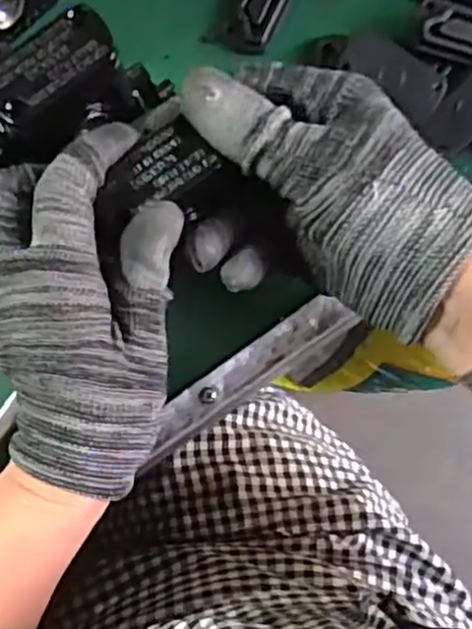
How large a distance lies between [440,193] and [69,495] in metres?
0.177

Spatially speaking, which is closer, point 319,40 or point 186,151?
point 186,151

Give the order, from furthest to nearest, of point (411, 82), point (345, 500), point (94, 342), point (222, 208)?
point (345, 500) → point (411, 82) → point (222, 208) → point (94, 342)

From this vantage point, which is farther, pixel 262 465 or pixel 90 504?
pixel 262 465

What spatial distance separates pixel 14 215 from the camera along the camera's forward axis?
0.268m

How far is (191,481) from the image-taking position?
17.81 inches

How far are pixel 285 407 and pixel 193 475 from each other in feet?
0.349

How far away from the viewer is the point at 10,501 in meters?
0.274

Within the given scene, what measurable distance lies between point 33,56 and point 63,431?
0.145 metres

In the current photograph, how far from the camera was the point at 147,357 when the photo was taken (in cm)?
27.3

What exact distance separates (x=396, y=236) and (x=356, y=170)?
0.027 metres

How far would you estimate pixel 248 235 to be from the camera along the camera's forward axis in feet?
1.028

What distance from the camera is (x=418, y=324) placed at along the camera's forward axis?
278mm

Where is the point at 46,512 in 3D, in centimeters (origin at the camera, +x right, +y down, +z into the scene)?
(-7.7, 8.0, 27.0)

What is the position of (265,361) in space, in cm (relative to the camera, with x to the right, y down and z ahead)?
(1.4, 2.4, 34.5)

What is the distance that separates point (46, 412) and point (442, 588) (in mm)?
321

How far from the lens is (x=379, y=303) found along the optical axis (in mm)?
285

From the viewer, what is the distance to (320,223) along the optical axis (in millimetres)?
268

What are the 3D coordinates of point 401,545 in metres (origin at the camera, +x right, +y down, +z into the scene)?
(0.112, 0.156, 0.466)

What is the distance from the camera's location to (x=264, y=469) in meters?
0.467

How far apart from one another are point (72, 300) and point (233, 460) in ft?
0.789

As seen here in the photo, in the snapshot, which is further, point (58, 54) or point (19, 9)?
point (19, 9)

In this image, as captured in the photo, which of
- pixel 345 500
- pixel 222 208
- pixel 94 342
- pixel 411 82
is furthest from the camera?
pixel 345 500
